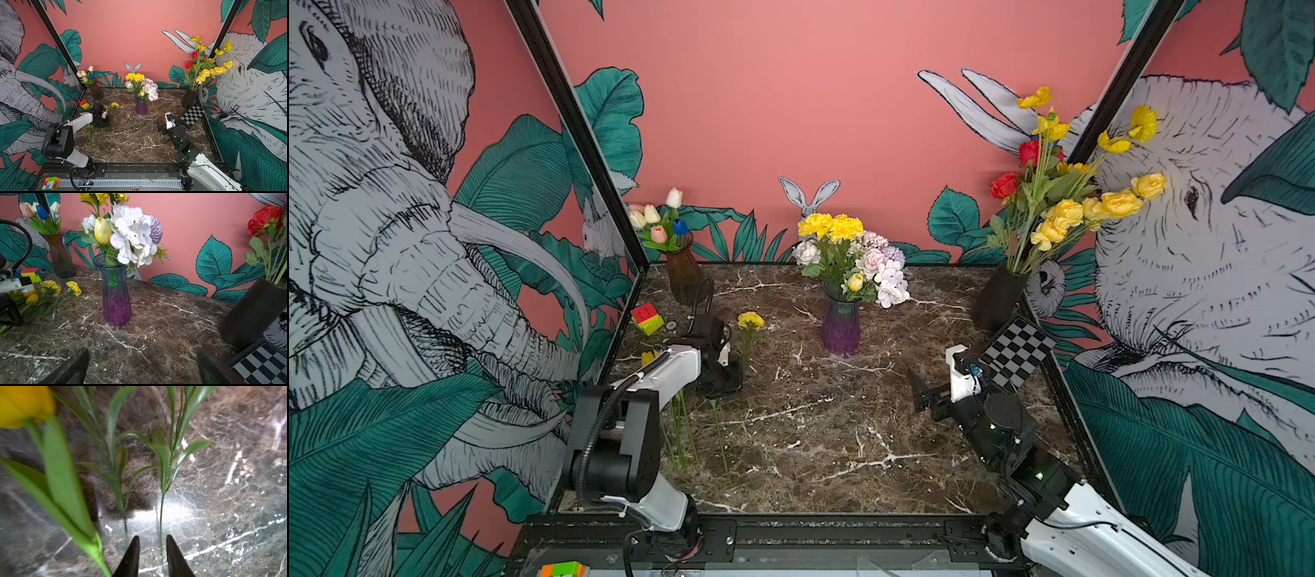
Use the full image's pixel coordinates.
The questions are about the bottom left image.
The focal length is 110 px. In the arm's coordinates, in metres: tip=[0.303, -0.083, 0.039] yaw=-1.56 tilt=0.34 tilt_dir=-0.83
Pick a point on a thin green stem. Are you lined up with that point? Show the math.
Thin green stem: at (160, 519)
Where the gripper would land: (146, 523)
Offset right in the image ~ 0.017 m
Offset up in the image ~ 0.002 m
Image right, in the arm's axes = (cos(yaw), sin(yaw)) = (cos(-1.56), sin(-1.56)) = (0.011, -1.000)
Image up, in the arm's axes = (-sin(yaw), cos(yaw)) = (1.000, 0.011)
Move = offset right * image right + offset up * image up = 0.017 * (0.011, -1.000) + 0.002 * (1.000, 0.011) = (0.002, -0.017) m
Target = tip + move = (0.303, -0.083) + (0.002, -0.017) = (0.305, -0.100) m
Distance to move = sqrt(0.002**2 + (-0.017)**2) = 0.017 m
Lined up (within 0.02 m)? 0.017 < 0.02, so yes
